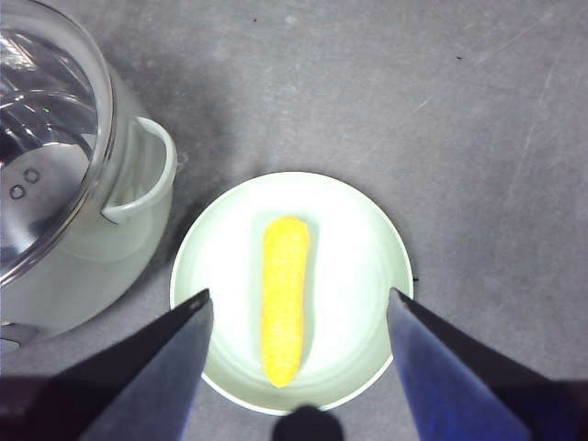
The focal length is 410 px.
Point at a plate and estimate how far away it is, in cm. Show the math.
Position in the image: (367, 239)
Edge pixels: (245, 182), (344, 402)
Span in the image = √((344 - 245)² + (402 - 182)²) = 241 px
True span ≈ 19.9 cm
Depth = focal length · true span / span in the image = 410 · 19.9 / 241 = 33.9 cm
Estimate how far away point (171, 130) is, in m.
0.42
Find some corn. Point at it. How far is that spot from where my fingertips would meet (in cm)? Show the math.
Where the fingertips would meet: at (301, 299), depth ≈ 13.4 cm
Corn: at (286, 298), depth ≈ 32.4 cm
Ahead = object depth - fingertip depth = 32.4 - 13.4 = 19.0 cm
Right of the fingertips ≈ -1.2 cm
Down from the fingertips ≈ 3.6 cm
Distance = √(ahead² + right² + down²) = √(19.0² + (-1.2)² + 3.6²) = 19.4 cm
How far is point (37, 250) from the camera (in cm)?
23.8
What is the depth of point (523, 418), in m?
0.07
